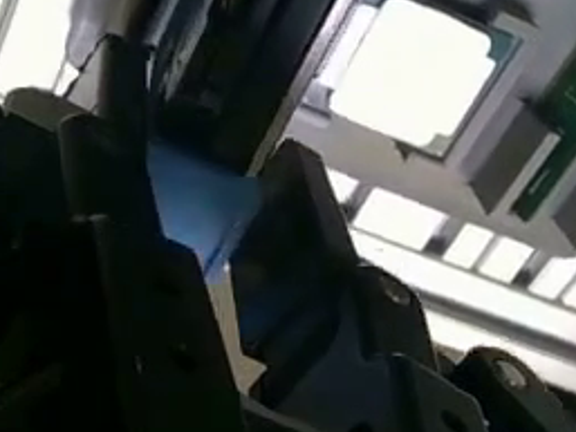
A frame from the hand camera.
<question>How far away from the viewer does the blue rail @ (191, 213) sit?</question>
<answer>About 13.6 centimeters</answer>
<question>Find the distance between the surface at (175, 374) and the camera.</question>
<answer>About 8.1 centimeters</answer>
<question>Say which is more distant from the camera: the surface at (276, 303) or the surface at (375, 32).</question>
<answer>The surface at (375, 32)</answer>
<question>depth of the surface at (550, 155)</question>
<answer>About 30.0 centimeters</answer>
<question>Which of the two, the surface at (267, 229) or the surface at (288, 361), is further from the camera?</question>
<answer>The surface at (267, 229)</answer>
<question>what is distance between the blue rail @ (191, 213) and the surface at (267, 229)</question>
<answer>About 1.4 centimeters</answer>
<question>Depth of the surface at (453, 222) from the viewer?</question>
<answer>About 34.7 centimeters</answer>
